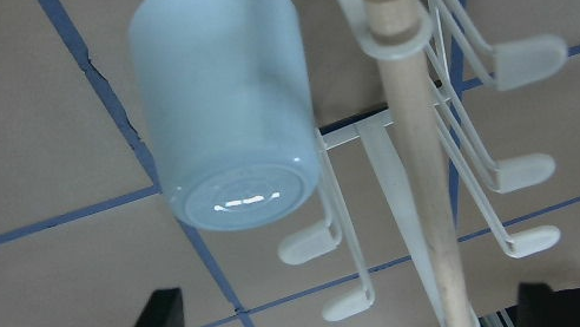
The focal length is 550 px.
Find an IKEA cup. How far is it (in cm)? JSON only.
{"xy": [216, 38], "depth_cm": 19.0}
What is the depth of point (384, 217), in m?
0.529
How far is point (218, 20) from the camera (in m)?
0.193
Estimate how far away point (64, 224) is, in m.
0.421
